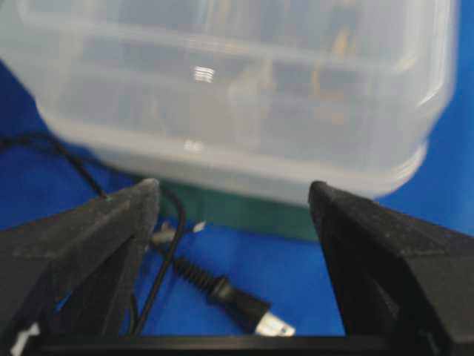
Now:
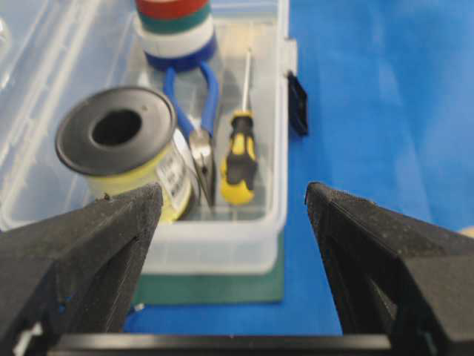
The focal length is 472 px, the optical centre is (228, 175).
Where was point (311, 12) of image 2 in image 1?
out of view
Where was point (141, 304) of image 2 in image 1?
[202, 223]
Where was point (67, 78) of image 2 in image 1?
out of view
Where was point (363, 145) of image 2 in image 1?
out of view
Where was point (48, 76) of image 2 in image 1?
out of view
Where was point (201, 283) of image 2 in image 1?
[273, 212]
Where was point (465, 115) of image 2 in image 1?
out of view
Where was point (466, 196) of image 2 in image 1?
out of view
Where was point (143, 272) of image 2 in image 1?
[205, 186]
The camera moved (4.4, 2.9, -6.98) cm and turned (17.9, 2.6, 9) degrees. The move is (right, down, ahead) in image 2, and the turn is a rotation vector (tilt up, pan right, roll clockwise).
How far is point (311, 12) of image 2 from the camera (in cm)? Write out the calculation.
Same point in image 1: out of view, so can't triangulate
Depth by eye: about 50.3 cm
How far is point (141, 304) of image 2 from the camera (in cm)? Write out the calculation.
Same point in image 1: (202, 223)
Lens distortion: small
Corrected for the turn = (202, 223) rotated by (-17.9, -2.6, -9) degrees = (198, 388)
Parallax in y = 388 - 304 = 84 px
Pixels from centre = 388 - 175 = 213 px
Depth = (focal length * move down - pixels from centre * move ahead) / parallax = (472 * 2.9 - 213 * (-6.98)) / 84 = (1368.8 - (-1486.74)) / 84 = 2855.54 / 84 = 34.0 cm
